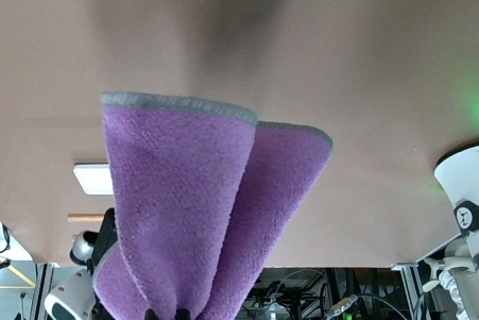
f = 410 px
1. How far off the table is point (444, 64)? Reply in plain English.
Measured up from the table, point (444, 64) is at 0.0 inches.
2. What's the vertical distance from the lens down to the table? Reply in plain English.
The camera is 16.3 inches above the table.
